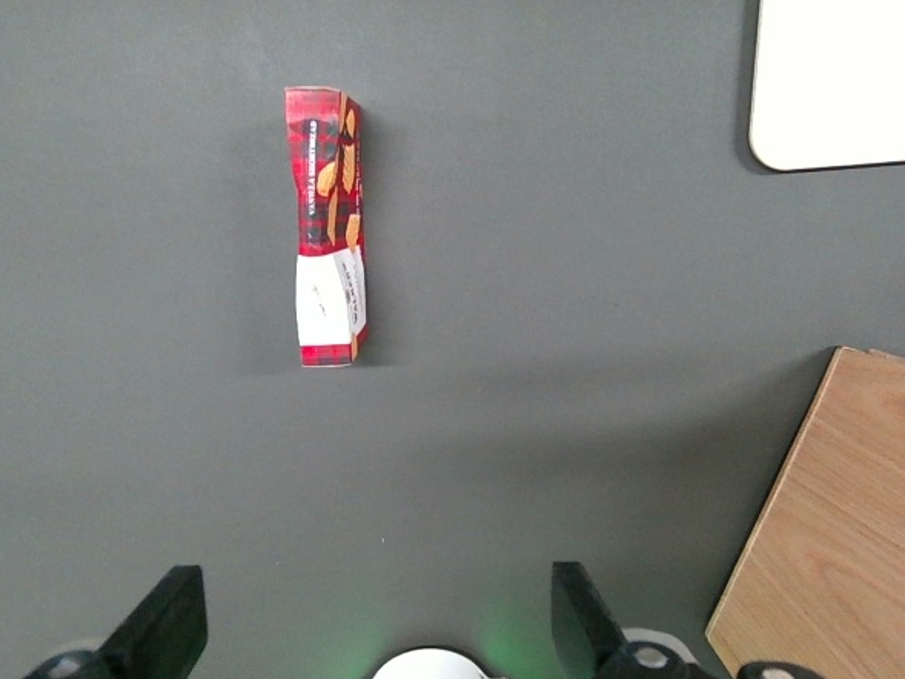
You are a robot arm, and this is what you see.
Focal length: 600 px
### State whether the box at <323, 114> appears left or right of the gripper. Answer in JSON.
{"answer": "left"}

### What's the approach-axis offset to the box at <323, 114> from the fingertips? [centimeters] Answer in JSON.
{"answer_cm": 30}

